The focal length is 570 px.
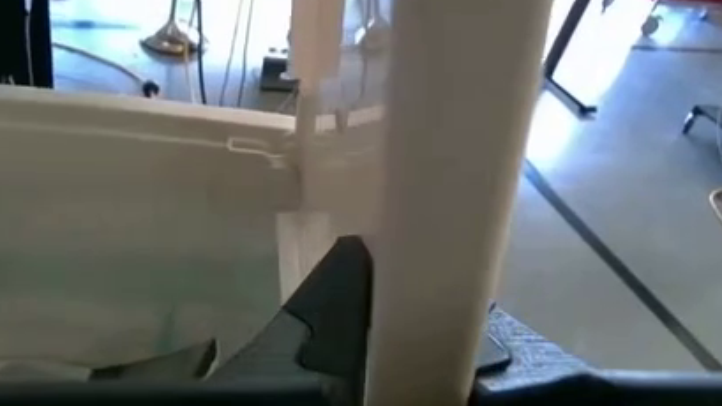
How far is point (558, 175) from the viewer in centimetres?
237.4

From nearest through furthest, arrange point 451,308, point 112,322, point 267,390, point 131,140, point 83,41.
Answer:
point 267,390 → point 451,308 → point 131,140 → point 112,322 → point 83,41

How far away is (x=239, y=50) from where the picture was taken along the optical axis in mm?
2437

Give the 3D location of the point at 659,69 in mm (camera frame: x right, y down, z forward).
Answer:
(1817, -820, 3554)

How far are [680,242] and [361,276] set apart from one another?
246.9cm

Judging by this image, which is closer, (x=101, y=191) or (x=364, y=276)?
(x=364, y=276)

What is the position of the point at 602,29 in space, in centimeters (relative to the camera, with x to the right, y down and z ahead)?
(157.1, -113.8, 375.2)

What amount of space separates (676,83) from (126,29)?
10.071ft

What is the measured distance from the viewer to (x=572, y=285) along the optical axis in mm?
1899

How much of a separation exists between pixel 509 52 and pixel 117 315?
9.61 inches

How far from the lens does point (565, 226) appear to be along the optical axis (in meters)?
2.13

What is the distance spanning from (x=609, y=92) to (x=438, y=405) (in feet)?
11.13

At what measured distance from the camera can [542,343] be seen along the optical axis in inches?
2.69

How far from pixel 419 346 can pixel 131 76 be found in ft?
7.32

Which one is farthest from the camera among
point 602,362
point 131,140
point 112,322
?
point 602,362

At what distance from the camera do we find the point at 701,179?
8.700 ft

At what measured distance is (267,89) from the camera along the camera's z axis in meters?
2.24

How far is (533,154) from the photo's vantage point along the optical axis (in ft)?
8.03

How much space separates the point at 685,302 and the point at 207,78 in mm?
1884

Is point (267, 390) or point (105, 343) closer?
point (267, 390)

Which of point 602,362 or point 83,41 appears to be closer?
point 602,362

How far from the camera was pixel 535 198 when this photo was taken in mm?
2219

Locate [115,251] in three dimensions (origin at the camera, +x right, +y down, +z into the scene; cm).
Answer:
(-10.5, 2.1, 23.9)
